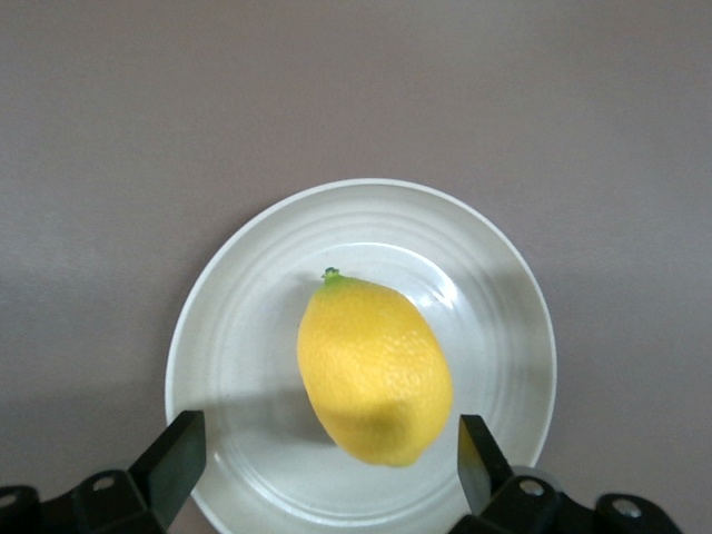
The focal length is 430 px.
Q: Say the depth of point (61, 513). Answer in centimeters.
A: 10
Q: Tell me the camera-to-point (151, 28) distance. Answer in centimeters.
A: 21
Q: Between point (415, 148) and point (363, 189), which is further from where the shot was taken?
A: point (415, 148)
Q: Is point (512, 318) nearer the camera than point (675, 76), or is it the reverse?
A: point (512, 318)
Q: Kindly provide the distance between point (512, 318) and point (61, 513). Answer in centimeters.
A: 21
